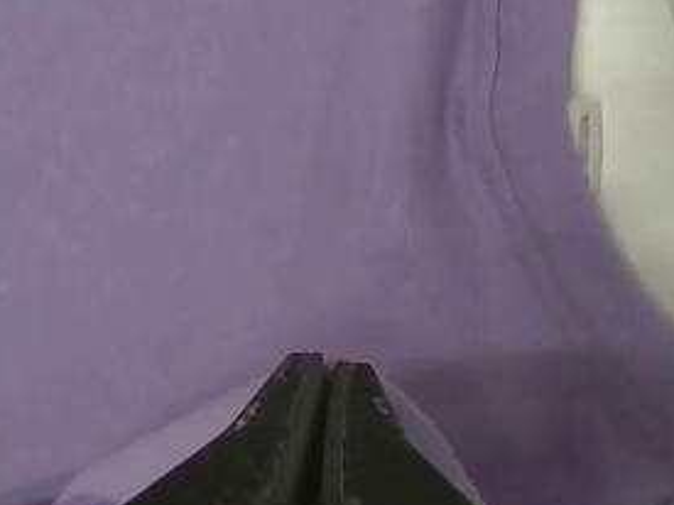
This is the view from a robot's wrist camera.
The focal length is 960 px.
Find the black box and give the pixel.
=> I don't see a black box.
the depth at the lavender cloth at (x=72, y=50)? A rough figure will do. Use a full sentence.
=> The lavender cloth at (x=72, y=50) lies at roughly 11 inches from the camera.
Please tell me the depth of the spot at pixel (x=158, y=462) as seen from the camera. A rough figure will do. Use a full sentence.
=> The distance from the camera to the spot at pixel (x=158, y=462) is 12 inches.
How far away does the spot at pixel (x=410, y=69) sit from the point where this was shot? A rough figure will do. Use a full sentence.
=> The estimated depth of the spot at pixel (x=410, y=69) from the camera is 10 inches.
